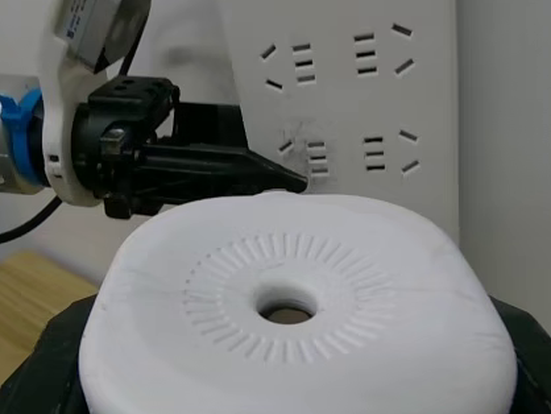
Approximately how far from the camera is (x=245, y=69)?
0.22 m

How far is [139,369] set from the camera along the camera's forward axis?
0.193 feet

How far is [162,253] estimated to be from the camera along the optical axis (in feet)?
0.26

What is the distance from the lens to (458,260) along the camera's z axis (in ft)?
0.26

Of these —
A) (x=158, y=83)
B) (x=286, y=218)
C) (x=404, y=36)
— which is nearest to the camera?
(x=286, y=218)

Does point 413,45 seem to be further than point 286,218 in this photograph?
Yes

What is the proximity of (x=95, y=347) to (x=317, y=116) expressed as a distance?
17.5 centimetres

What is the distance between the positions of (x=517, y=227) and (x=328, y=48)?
0.12 meters

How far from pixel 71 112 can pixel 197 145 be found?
0.06 metres

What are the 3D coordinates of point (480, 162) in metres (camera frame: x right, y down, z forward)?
(0.093, -0.020, 0.245)

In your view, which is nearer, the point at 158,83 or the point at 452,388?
the point at 452,388

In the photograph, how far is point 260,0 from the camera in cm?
20.4

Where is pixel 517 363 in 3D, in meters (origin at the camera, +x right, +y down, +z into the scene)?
(0.032, 0.021, 0.070)

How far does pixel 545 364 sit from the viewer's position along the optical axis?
2.74 inches

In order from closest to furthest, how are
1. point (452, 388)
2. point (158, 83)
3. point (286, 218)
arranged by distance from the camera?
point (452, 388), point (286, 218), point (158, 83)

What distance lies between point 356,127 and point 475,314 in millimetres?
162

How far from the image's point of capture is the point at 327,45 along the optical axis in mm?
210

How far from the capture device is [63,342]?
0.07 metres

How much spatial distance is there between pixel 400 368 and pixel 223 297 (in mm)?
25

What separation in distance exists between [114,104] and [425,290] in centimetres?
18.7

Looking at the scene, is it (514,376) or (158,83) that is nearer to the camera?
(514,376)

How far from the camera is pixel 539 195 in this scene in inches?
9.29

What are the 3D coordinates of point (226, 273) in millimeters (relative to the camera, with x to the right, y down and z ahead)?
(-7, 10, 76)
